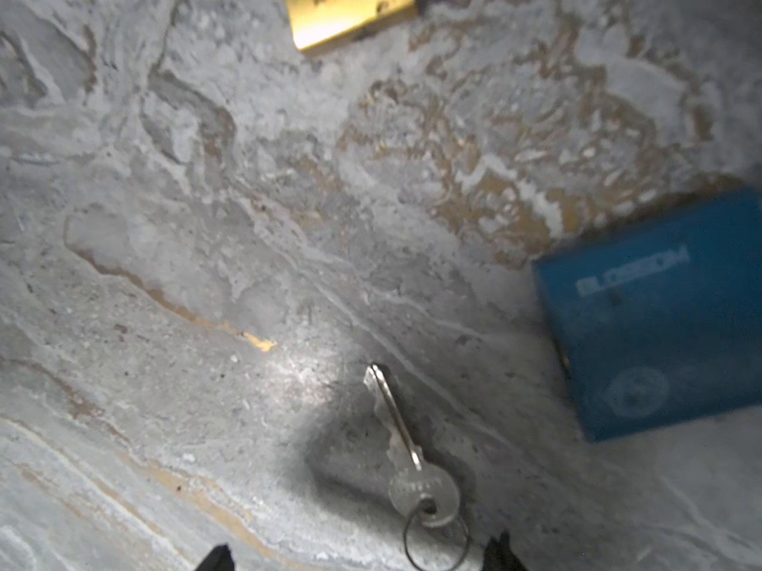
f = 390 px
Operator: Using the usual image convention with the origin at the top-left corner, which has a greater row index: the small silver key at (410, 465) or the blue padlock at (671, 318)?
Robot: the small silver key
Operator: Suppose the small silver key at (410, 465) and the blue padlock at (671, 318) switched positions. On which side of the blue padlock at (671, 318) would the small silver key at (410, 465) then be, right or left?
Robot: right
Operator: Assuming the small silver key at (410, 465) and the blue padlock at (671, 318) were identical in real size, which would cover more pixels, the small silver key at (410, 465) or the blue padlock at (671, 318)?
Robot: the blue padlock
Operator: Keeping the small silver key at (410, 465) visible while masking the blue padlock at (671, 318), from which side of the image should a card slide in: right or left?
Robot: right
